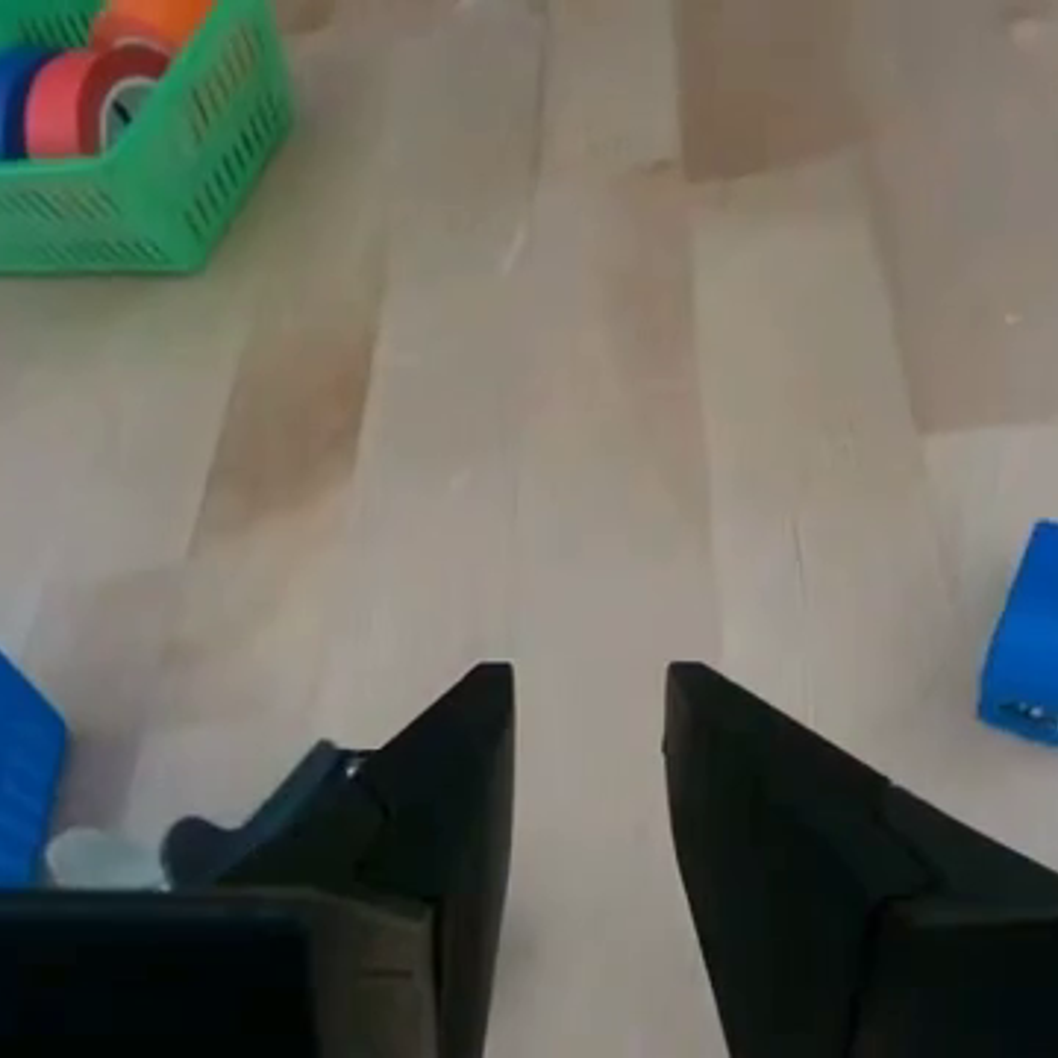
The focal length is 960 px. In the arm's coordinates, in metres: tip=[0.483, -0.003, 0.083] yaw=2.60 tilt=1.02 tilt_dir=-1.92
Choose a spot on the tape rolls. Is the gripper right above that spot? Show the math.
Tape rolls: pixel (19, 86)
Spot straight below the gripper: (690, 905)
Error right in the picture ≈ -0.178 m
Error up in the picture ≈ 0.253 m
Picture right, in the arm's axes = (cos(yaw), sin(yaw)) = (cos(2.60), sin(2.60)) = (-0.857, 0.516)
Picture up, in the arm's axes = (-sin(yaw), cos(yaw)) = (-0.516, -0.857)
Move = error right × picture right + error up × picture up = -0.178 × (-0.857, 0.516) + 0.253 × (-0.516, -0.857) = (0.022, -0.309) m
Goal = tip + move = (0.483, -0.003) + (0.022, -0.309) = (0.505, -0.312) m
Distance to move = √(0.022² + (-0.309)²) = 0.310 m
Lined up (within 0.02 m)? 0.310 ≥ 0.02, so no
